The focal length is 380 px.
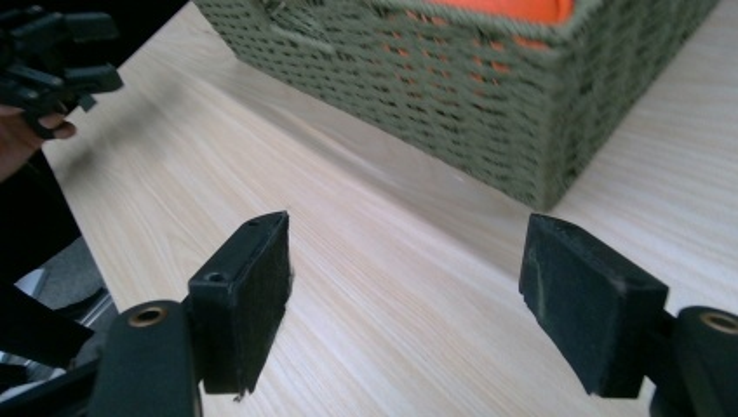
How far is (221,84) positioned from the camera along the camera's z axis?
0.425 metres

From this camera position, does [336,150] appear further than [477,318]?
Yes

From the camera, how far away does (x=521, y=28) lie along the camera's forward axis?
0.433 ft

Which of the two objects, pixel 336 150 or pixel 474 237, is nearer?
pixel 474 237

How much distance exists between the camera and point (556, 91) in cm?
14.3

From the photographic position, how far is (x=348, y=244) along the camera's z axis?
0.849 ft

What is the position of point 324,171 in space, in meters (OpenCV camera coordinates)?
(-0.035, -0.029, 0.300)

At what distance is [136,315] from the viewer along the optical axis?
66 millimetres

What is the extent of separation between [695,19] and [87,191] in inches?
21.82

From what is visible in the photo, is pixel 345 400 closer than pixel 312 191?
Yes

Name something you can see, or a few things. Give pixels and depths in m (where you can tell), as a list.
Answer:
- basket wall (453, 79): 0.178 m
- orange disc (512, 7)

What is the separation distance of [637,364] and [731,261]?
0.529 ft

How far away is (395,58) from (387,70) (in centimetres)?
1.6

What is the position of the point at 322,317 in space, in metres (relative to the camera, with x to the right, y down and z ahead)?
(-0.029, 0.069, 0.241)

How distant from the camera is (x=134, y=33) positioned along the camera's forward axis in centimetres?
73.4

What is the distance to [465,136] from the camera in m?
0.210

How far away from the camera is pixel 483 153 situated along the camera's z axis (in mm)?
212

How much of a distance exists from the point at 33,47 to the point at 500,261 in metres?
0.475
